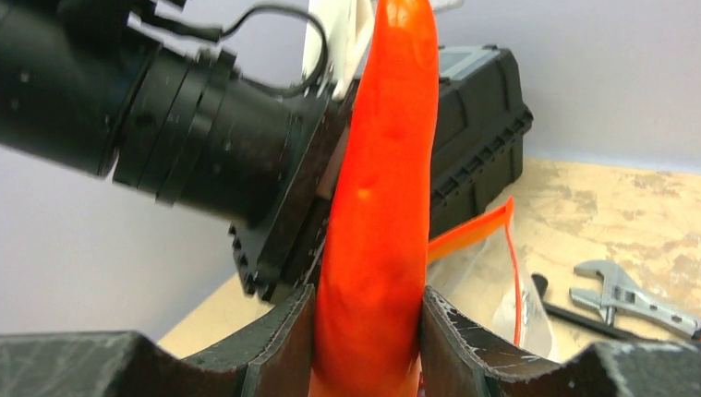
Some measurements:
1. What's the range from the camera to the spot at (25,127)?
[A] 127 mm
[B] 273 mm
[A] 127 mm
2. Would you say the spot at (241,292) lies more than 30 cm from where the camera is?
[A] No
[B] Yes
[B] Yes
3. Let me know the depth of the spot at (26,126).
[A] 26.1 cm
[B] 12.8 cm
[B] 12.8 cm
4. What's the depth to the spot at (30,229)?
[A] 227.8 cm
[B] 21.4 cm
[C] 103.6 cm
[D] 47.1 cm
[D] 47.1 cm
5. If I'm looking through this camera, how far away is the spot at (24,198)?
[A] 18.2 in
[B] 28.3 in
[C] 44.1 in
[A] 18.2 in
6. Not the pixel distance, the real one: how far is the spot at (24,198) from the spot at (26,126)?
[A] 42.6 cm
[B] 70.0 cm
[A] 42.6 cm
